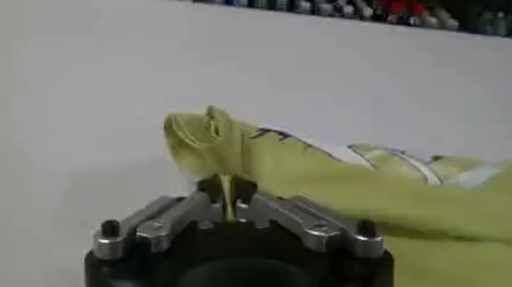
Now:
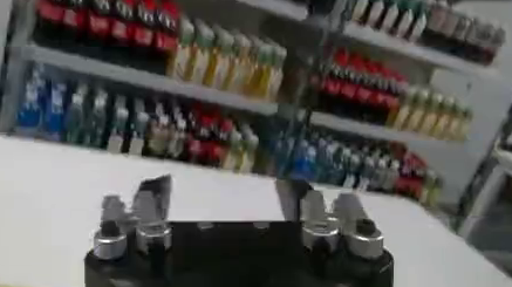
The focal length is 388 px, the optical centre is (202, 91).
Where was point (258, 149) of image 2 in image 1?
hidden
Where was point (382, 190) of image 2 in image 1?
out of view
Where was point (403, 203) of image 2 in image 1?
out of view
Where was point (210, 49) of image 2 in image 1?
out of view
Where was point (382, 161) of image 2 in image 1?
out of view
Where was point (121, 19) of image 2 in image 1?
out of view
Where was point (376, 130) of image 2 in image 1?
out of view
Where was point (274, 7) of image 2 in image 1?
out of view
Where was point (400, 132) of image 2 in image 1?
out of view
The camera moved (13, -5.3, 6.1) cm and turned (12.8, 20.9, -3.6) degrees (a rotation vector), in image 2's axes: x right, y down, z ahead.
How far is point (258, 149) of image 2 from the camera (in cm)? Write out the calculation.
Match in image 1: hidden, so can't triangulate
Estimated depth ≈ 153.4 cm
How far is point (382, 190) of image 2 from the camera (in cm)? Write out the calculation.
Match in image 1: out of view, so can't triangulate
Estimated depth ≈ 171.2 cm
